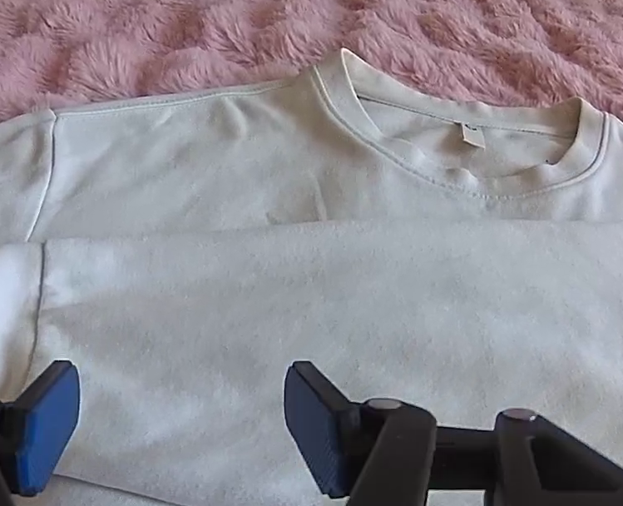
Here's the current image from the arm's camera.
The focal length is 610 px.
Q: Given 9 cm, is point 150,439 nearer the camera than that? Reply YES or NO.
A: NO
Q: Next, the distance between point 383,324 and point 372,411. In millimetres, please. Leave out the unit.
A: 147
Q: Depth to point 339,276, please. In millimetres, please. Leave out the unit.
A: 263
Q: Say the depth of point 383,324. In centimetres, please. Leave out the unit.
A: 24.6
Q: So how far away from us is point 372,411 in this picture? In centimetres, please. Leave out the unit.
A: 10.0
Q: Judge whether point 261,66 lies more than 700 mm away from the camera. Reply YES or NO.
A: NO
